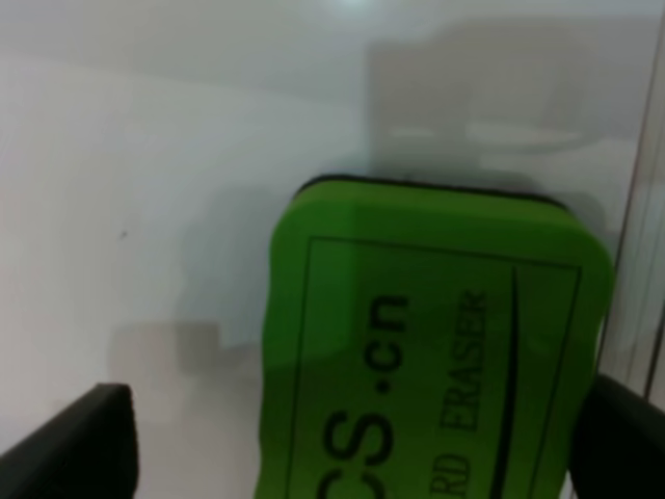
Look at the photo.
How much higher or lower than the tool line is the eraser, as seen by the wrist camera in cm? up by 0.9 cm
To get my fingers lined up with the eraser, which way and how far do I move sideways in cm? right by 1.7 cm
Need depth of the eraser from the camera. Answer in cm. approximately 11.9 cm
